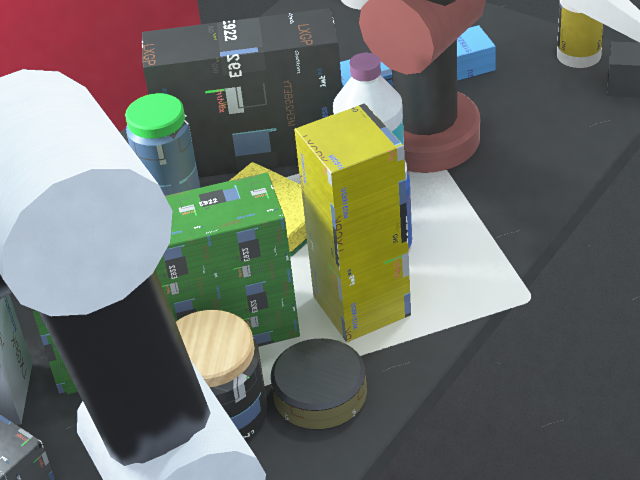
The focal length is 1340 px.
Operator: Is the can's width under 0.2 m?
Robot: Yes.
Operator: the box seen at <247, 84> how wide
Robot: 0.17 m.
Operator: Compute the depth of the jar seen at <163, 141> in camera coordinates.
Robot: 1.32 m.
